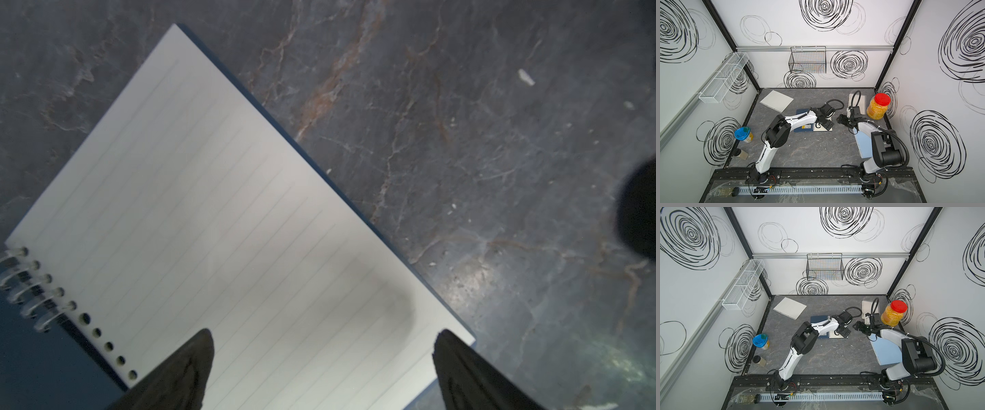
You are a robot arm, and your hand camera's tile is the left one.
Side offset from my fingertips to the lined page located at [231, 221] in metres? Just the number. Positive means right.
-0.049
By how much should the gripper move forward to bring its tips level with the lined page located at [231, 221] in metres? Just the number.
0.039
